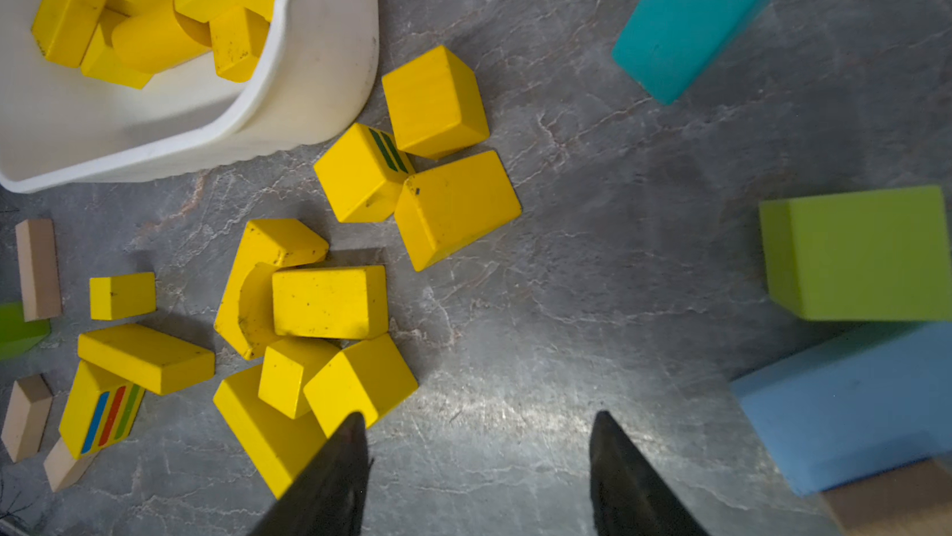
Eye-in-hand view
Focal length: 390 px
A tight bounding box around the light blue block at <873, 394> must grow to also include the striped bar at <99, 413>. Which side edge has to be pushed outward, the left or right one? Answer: Left.
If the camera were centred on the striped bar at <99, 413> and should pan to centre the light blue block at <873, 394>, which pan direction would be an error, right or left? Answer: Left.
